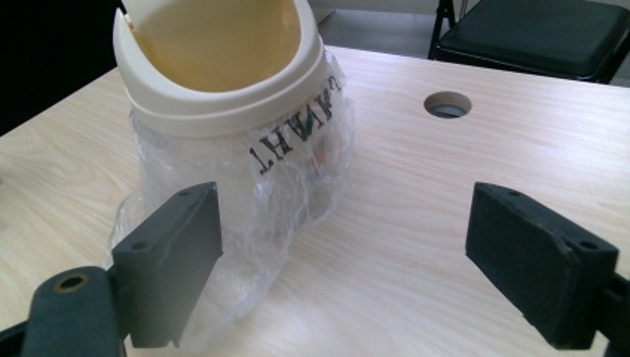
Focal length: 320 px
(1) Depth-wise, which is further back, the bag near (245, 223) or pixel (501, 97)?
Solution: pixel (501, 97)
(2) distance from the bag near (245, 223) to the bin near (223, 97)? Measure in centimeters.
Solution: 9.5
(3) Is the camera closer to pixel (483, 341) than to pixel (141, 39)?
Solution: nope
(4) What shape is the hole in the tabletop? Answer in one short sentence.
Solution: The hole in the tabletop is round.
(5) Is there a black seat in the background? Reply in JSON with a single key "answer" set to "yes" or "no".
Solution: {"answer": "yes"}
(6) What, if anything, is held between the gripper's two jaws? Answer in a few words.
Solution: Nothing, it's empty
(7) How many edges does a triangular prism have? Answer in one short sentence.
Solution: A triangular prism has nine edges.
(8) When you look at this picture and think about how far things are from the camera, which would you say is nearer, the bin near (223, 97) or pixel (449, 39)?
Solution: bin near (223, 97)
